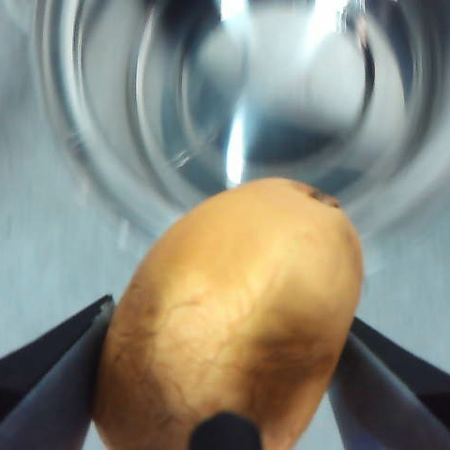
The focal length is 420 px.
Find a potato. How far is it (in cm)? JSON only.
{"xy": [234, 314], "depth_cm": 8.1}
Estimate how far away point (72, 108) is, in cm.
22.6
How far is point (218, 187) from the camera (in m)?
0.30
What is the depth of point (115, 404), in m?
0.09
